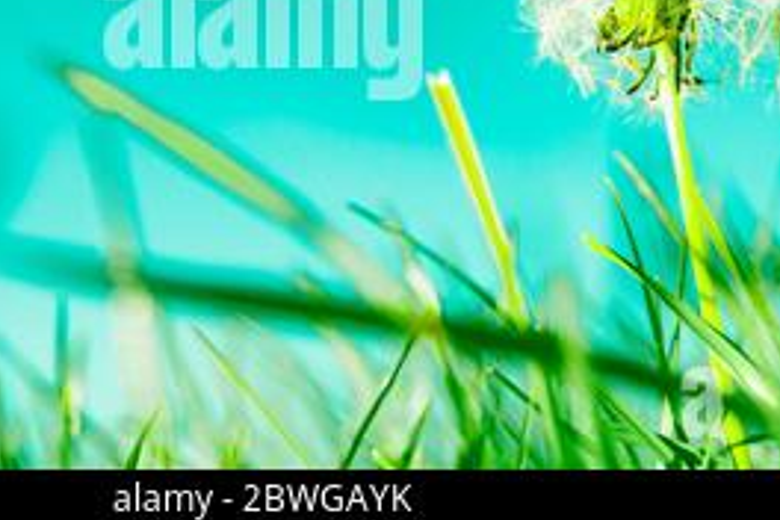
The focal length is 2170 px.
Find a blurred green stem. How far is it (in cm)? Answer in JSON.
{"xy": [698, 234], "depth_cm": 35.4}
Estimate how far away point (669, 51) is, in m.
0.377
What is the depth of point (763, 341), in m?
0.357
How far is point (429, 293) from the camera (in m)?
0.399
